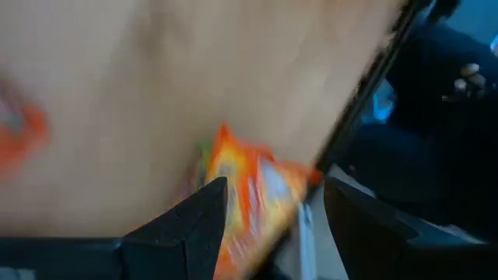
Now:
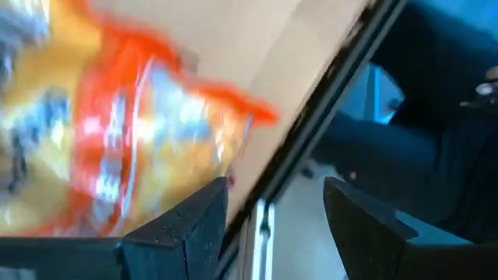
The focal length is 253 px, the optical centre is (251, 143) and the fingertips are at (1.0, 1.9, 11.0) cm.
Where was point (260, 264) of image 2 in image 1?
[306, 252]
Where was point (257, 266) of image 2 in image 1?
[305, 255]
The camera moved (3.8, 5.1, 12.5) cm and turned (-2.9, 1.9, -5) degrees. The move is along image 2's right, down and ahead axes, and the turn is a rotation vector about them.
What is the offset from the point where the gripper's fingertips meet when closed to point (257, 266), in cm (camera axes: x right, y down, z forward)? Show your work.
In image 1: (305, 255)
Lens distortion: small
Without the rotation = (305, 255) rotated by (2.9, -1.9, 5) degrees = (286, 243)
Shift in x = 286 − 257 = 29 px
Pixels from centre = 286 − 251 = 35 px
Depth = (focal length × move right − pixels from centre × move ahead) / shift = (253 × 3.8 − 35 × 12.5) / 29 = (961.4 − 437.5) / 29 = 523.9 / 29 = 18.1 cm
Right of the camera = (x − centre x) × depth / focal length = (257 − 251) × 18.1 / 253 = 0.4 cm
Down from the camera = (y − centre y) × depth / focal length = (266 − 143) × 18.1 / 253 = 8.8 cm
From the fingertips = (right, down, depth) − fingertips = (0.4, 8.8, 18.1) − (1.0, 1.9, 11.0) = (-0.6, 6.9, 7.1) cm
Between the fingers? no
